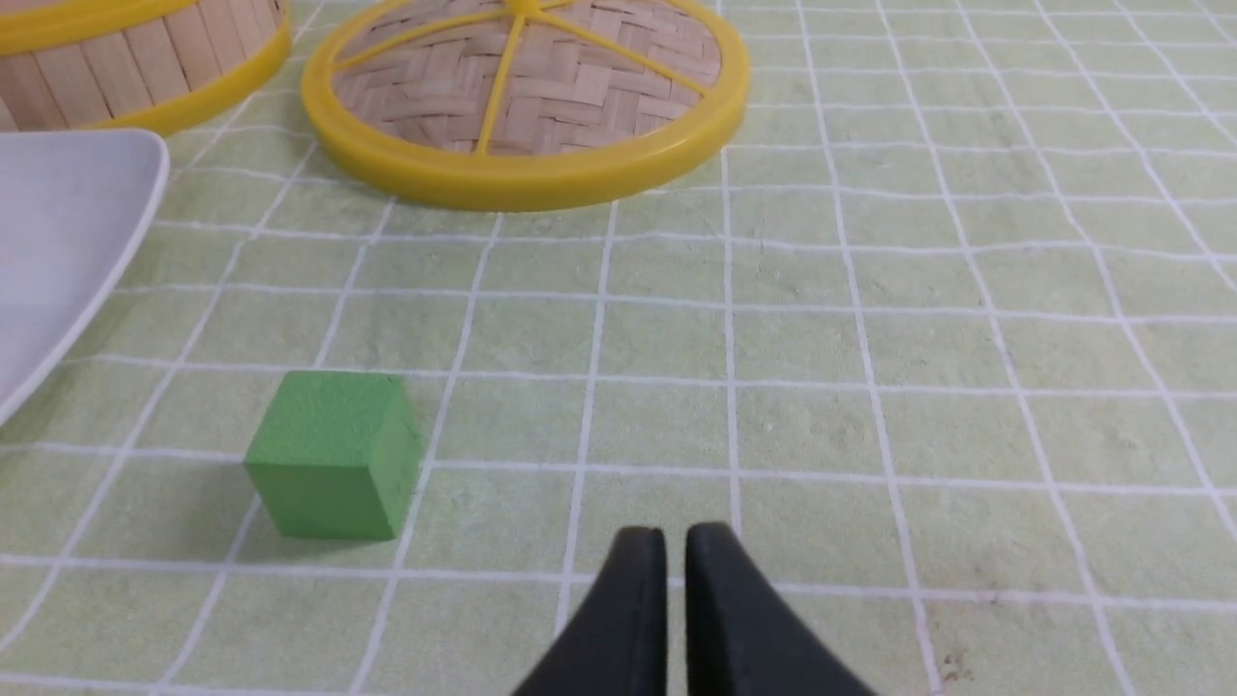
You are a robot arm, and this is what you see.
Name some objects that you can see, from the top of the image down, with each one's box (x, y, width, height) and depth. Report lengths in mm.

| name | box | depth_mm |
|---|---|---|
| yellow woven basket lid | [303, 0, 447, 211] | 392 |
| yellow woven basket | [0, 0, 291, 135] | 408 |
| white plate | [0, 130, 169, 294] | 363 |
| green block | [245, 371, 178, 169] | 233 |

